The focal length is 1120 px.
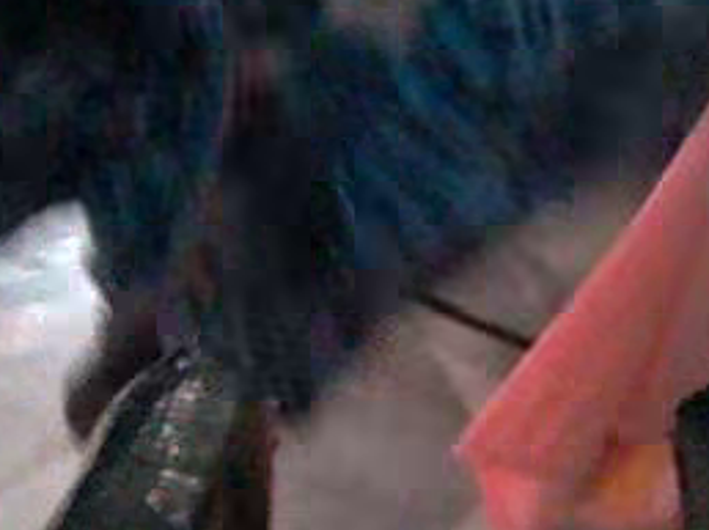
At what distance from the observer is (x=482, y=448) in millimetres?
827

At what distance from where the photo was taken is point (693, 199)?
2.547ft

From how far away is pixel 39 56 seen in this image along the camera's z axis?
0.274 meters

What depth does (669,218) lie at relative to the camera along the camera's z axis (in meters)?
0.775

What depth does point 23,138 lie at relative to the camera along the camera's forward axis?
29.2 centimetres

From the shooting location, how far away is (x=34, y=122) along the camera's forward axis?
0.948 feet
